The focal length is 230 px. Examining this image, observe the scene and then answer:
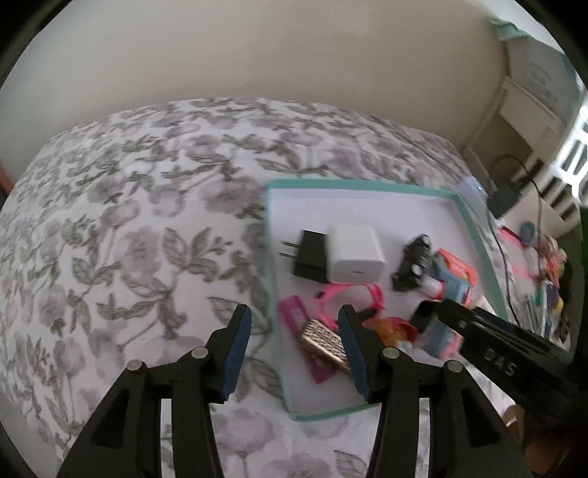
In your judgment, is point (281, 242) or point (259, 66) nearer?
point (281, 242)

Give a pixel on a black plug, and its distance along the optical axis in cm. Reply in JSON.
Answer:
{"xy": [309, 256], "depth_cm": 19.8}

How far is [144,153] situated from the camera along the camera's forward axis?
28.6 cm

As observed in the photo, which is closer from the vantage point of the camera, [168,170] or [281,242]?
[281,242]

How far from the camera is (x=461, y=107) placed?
37.1cm

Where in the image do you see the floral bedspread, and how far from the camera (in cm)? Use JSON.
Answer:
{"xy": [147, 239], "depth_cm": 21.8}

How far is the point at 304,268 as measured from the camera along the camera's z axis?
19.8cm

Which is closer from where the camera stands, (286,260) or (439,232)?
(286,260)

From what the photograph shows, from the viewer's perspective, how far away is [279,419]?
15.4 cm

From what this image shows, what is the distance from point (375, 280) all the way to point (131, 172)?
353 mm

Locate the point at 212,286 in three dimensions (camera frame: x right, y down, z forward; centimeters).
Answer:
(-7.7, 3.2, 20.5)

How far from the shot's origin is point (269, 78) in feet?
1.250

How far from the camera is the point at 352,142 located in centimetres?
34.0

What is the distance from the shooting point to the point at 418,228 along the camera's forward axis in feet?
0.873

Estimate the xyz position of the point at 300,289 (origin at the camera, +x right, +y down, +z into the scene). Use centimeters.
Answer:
(0.6, 3.5, 21.1)

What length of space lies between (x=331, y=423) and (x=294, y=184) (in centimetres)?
24.4

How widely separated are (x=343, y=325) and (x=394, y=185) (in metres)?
0.223

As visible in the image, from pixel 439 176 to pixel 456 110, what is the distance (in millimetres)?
281

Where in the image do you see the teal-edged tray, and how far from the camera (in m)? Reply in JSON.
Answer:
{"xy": [274, 279], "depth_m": 0.201}

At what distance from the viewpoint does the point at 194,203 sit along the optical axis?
248 mm
